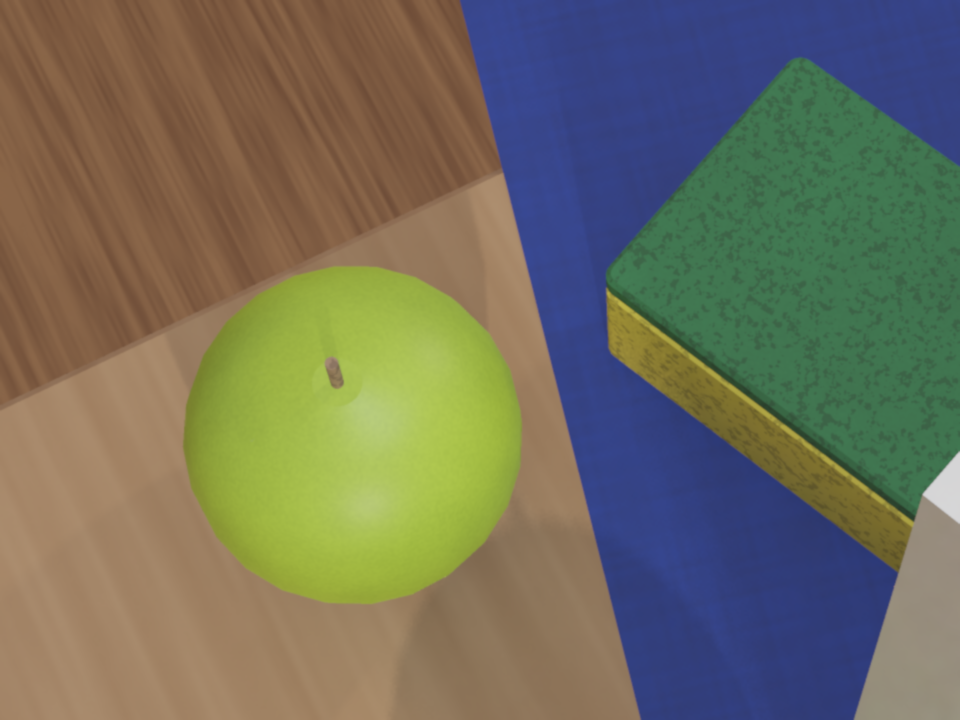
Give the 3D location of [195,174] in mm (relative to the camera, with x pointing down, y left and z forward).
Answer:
(-100, 153, 1509)

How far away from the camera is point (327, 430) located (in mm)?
508

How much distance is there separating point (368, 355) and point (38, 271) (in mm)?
1006

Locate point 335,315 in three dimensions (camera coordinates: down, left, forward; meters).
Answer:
(-0.008, 0.027, 0.517)

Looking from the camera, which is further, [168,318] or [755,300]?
[168,318]

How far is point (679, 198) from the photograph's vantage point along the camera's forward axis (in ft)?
1.770

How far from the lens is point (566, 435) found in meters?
0.567

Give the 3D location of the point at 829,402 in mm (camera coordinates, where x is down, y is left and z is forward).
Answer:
(8, -65, 523)

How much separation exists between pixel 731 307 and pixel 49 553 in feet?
0.481

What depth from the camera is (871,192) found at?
0.538m

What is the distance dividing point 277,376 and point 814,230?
0.107 m

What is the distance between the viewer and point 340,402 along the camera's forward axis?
1.670 feet

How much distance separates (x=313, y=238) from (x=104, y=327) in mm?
120

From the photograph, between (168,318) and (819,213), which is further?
(168,318)

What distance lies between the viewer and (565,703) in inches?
21.59

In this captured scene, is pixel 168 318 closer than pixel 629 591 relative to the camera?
No

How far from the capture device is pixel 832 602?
1.811 feet

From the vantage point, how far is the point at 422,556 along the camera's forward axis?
519mm

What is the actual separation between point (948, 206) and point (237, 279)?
0.975m

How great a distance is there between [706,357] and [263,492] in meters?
0.087

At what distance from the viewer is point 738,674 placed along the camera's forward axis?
0.548 meters
